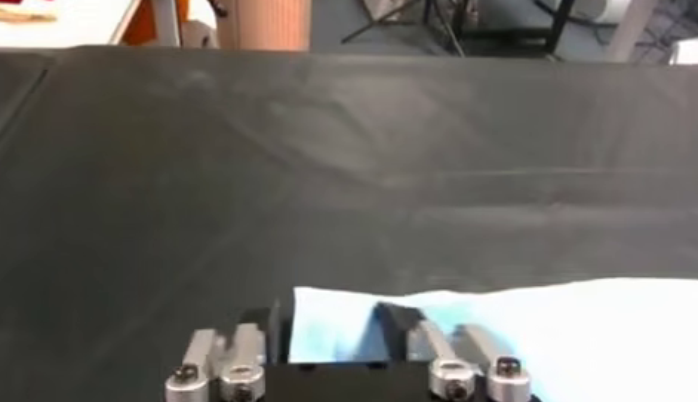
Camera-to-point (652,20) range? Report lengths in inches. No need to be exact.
111in.

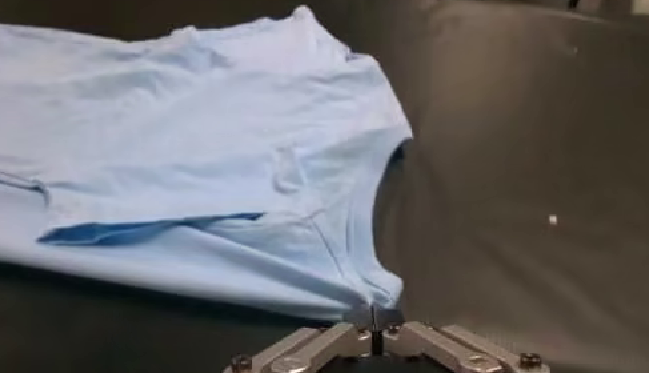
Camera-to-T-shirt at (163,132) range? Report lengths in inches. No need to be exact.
14in.

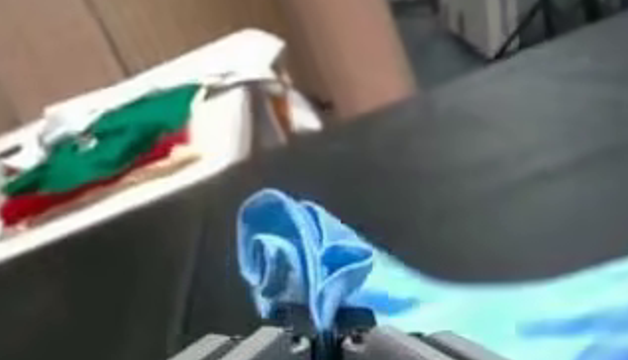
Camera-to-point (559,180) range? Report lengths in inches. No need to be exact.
16in.

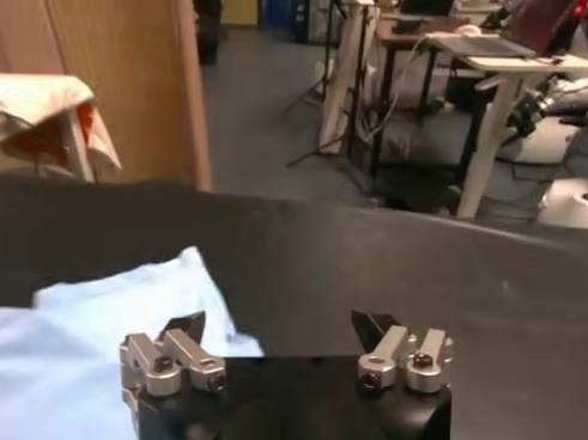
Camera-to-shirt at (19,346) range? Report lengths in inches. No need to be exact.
12in.

